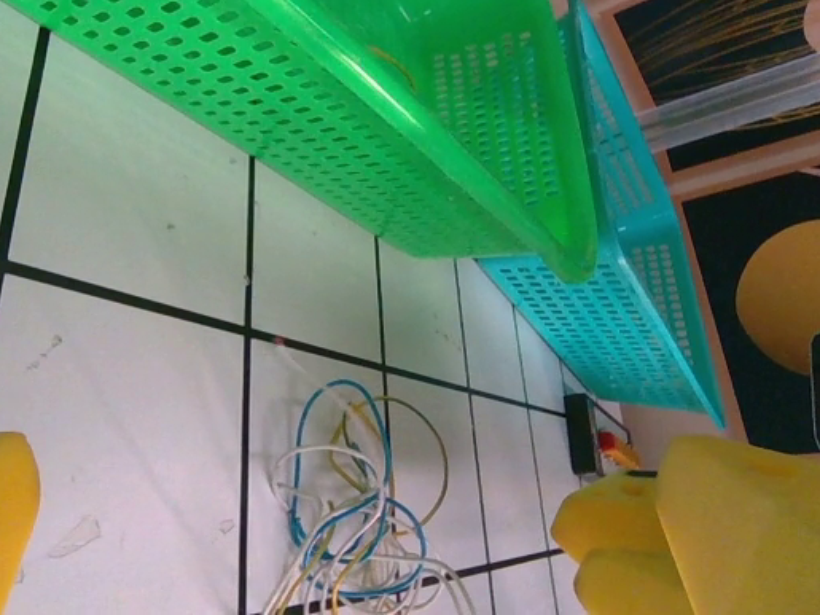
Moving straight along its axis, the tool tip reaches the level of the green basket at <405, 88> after 4.5 inches.
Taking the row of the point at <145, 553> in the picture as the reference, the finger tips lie above it.
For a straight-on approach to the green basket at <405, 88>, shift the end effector 0.7 inches to the right and 1.2 inches up.
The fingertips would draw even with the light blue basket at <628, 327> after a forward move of 12.4 inches.
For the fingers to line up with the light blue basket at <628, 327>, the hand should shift 8.3 inches to the right.
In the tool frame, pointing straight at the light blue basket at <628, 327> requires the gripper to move down.
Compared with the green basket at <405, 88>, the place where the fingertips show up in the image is lower.
